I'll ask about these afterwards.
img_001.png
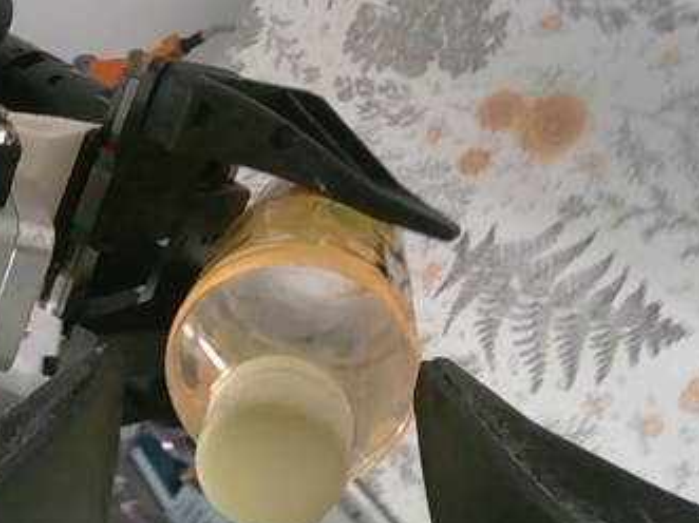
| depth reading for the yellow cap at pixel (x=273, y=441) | 155mm. |
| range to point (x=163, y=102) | 229mm. |
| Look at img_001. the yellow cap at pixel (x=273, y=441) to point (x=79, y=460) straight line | 49mm. |
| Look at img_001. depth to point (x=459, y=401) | 119mm. |
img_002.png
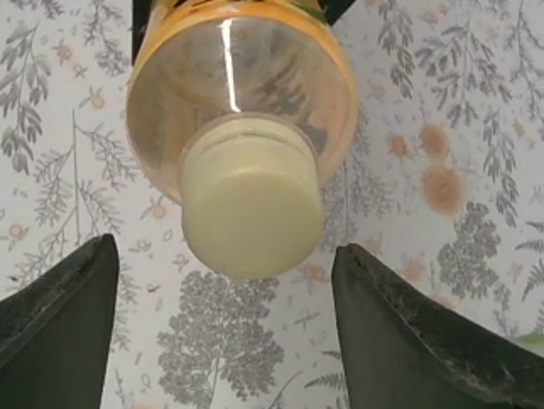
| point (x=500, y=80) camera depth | 621mm. |
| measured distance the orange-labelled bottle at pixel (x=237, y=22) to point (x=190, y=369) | 333mm. |
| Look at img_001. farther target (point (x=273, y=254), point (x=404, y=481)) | Point (x=404, y=481). |
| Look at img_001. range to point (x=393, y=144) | 619mm. |
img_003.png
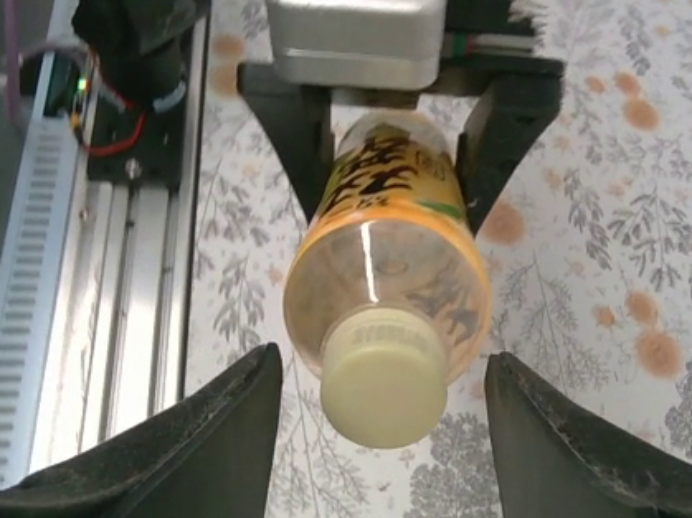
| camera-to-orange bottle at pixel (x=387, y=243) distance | 175mm. |
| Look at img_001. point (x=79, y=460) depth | 112mm. |
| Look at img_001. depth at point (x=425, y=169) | 592mm. |
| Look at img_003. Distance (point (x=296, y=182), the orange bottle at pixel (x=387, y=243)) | 94mm. |
